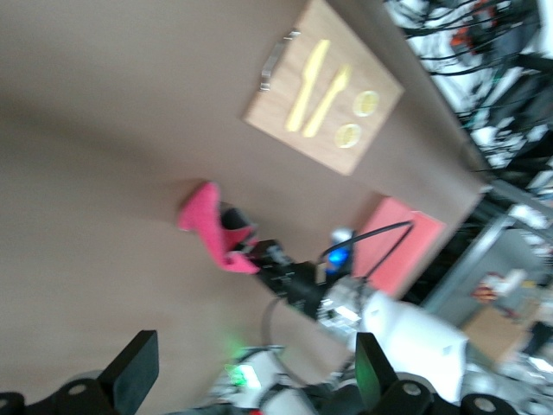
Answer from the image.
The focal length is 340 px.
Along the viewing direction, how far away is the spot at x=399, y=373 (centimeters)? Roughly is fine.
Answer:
Approx. 42 cm.
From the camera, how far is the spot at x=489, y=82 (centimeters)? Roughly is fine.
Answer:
Approx. 97 cm.
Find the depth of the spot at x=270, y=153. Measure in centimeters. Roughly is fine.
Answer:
Approx. 69 cm.
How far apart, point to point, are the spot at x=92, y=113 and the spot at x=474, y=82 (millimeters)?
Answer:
Approx. 966 mm.
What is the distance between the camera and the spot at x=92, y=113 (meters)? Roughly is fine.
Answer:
Approx. 0.48 m.
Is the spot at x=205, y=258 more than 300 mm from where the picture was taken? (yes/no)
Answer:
Yes.
